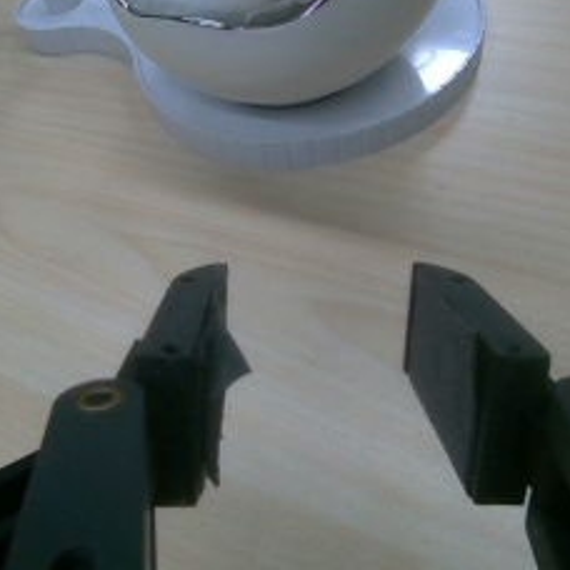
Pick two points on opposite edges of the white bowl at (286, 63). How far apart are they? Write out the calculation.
Physical size ≈ 9.9 cm
Opposite edges: (138, 44), (413, 33)
Size in pixels = √((413 - 138)² + (44 - 33)²) = 275 px
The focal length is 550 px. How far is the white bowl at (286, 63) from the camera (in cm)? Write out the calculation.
Depth = focal length · physical size / size in pixels = 550 · 9.9 / 275 = 19.8 cm
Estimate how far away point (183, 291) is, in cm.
9.5
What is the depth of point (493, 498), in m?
0.078
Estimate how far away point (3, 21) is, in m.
0.332
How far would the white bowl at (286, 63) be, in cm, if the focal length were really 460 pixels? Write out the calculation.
Depth = focal length · physical size / size in pixels = 460 · 9.9 / 275 = 16.6 cm
